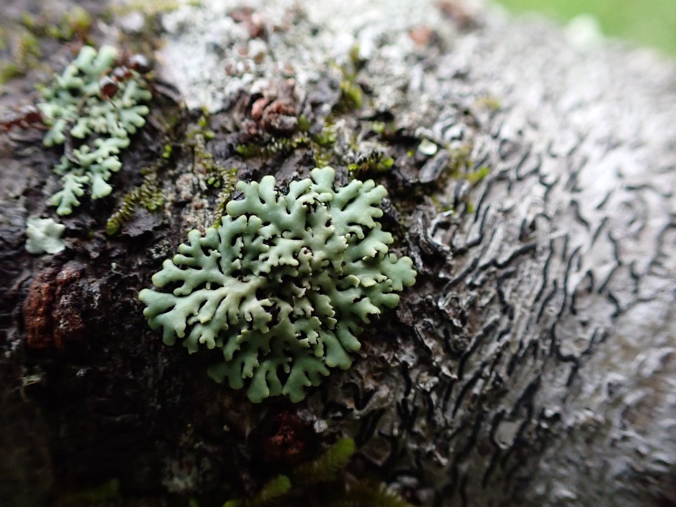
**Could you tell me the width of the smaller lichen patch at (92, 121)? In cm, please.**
0.9 cm

